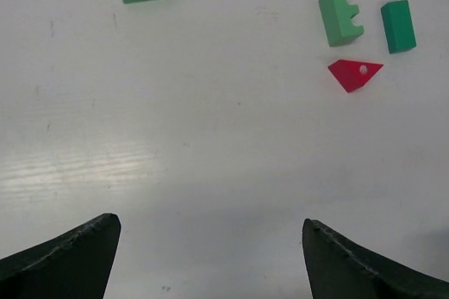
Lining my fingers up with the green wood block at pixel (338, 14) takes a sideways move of 13.7 cm to the right.
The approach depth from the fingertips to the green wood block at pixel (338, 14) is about 31.9 cm.
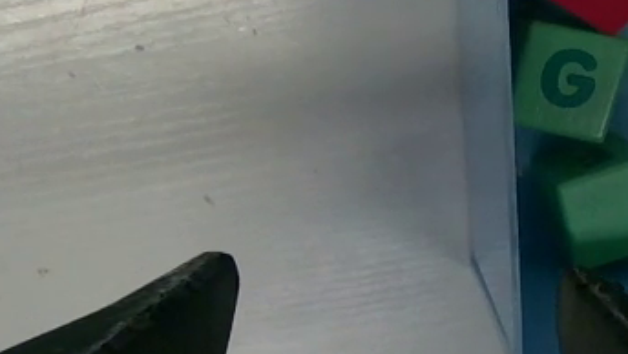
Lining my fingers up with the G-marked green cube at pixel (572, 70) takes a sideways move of 4.7 cm to the right.
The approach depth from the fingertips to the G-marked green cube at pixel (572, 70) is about 6.9 cm.
